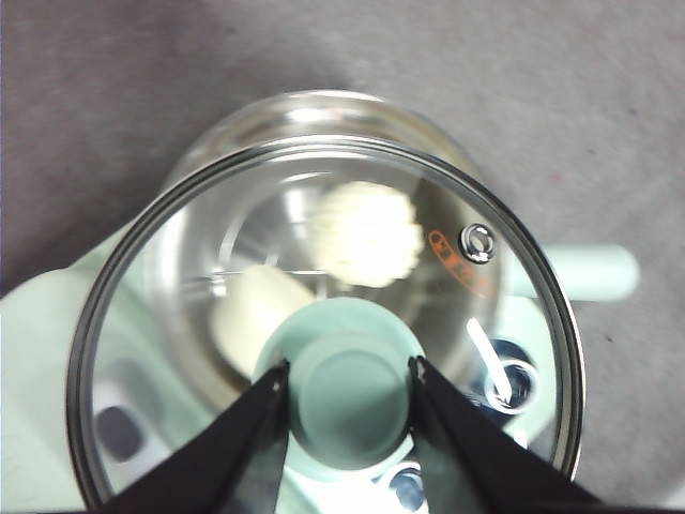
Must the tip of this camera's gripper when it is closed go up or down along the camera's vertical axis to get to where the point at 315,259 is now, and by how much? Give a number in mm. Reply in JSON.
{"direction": "up", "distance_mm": 29}

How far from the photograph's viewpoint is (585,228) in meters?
0.386

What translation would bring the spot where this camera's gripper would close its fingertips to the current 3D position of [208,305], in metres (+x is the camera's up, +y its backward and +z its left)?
(0.012, -0.057, 0.054)

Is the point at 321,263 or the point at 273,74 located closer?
the point at 321,263

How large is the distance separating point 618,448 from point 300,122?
0.342m

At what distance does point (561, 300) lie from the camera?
0.534 ft

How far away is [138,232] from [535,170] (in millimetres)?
319

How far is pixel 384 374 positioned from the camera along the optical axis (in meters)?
0.108

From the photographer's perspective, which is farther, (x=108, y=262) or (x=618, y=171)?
(x=618, y=171)

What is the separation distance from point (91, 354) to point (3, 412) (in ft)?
0.434

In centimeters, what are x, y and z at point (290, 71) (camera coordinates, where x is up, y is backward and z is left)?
(13.8, -36.2, 4.5)

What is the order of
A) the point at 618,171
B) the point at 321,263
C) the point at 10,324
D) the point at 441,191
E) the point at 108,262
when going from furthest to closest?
the point at 618,171 > the point at 10,324 > the point at 321,263 > the point at 441,191 > the point at 108,262

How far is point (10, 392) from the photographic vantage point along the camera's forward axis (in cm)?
23.5

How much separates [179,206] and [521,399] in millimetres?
235

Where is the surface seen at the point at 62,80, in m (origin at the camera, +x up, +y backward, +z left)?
(0.122, -0.336, 0.199)

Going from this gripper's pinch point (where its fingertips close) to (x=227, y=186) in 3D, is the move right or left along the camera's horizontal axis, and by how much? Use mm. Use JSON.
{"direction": "left", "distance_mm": 43}

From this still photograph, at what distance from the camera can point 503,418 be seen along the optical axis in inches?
11.74

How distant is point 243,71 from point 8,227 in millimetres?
191

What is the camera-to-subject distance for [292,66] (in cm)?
36.2

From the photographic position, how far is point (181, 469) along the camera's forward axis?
7.6 centimetres

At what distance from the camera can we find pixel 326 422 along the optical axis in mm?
105

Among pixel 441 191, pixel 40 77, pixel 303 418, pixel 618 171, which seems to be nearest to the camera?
pixel 303 418

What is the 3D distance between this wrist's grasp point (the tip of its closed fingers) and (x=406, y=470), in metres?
0.140

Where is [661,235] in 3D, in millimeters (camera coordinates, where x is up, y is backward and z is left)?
(18, -396, -252)

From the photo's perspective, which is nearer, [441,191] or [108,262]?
[108,262]

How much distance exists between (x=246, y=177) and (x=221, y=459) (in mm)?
105

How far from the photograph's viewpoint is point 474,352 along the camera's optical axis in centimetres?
17.9
